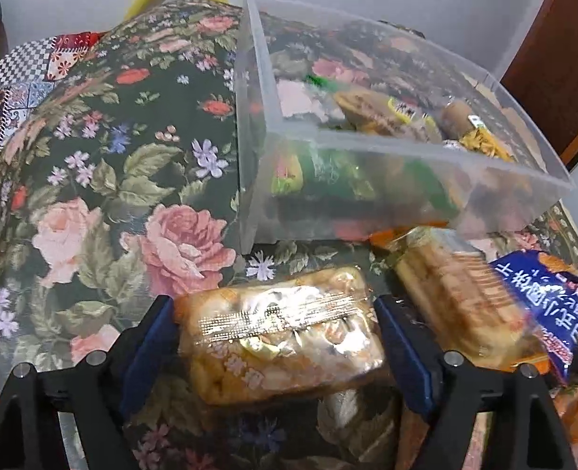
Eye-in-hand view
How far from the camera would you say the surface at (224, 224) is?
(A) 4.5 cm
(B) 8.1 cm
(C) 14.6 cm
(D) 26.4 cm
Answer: C
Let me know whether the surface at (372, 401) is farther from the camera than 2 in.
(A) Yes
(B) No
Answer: A
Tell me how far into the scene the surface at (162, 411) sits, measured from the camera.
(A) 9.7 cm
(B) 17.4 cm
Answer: A
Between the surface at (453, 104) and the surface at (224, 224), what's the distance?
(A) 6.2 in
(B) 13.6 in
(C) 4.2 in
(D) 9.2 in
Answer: D
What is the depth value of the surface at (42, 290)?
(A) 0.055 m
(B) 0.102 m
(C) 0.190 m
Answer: B
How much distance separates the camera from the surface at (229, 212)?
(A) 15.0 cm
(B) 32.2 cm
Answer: A
